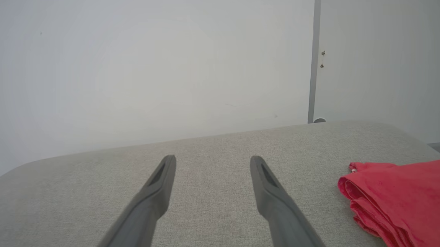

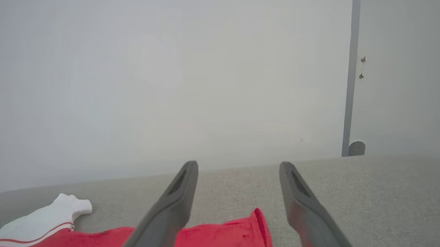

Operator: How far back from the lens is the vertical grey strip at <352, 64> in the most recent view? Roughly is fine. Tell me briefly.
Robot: 17 inches, roughly.
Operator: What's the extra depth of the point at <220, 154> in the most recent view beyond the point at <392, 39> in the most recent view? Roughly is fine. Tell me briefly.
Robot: Close to 7 inches.
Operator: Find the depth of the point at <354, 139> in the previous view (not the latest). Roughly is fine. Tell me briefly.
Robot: Maybe 15 inches.
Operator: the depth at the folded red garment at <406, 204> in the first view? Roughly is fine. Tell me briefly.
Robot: About 8 inches from the camera.
